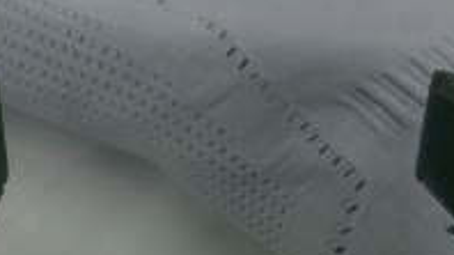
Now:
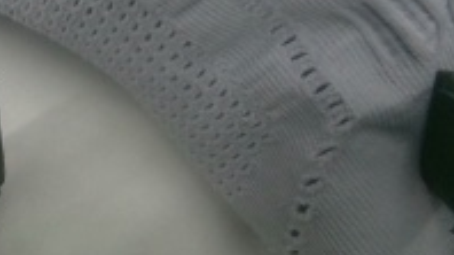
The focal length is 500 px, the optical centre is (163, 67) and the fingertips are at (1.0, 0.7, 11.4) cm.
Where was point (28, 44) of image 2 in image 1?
[75, 147]
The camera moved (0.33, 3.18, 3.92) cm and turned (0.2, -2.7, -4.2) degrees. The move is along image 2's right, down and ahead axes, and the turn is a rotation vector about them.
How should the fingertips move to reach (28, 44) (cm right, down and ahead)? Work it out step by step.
Match in image 1: (75, 147)
Lens distortion: small
With the camera's turn undone = (75, 147) rotated by (-0.2, 2.7, 4.2) degrees = (93, 142)
Parallax in y = 142 - 44 = 98 px
Pixels from centre = 142 - 67 = 75 px
Depth = (focal length · move down - pixels from centre · move ahead) / parallax = (500 · 3.18 - 75 · 3.92) / 98 = (1590 - 294) / 98 = 1296 / 98 = 13.2 cm
Right of the camera = (x - centre x) · depth / focal length = (28 - 163) · 13.2 / 500 = -3.6 cm
Down from the camera = (y - centre y) · depth / focal length = (44 - 67) · 13.2 / 500 = -0.6 cm
Offset = (right, down, depth) - fingertips = (-3.6, -0.6, 13.2) - (1.0, 0.7, 11.4) = (-4.6, -1.3, 1.8) cm
Between the fingers? no
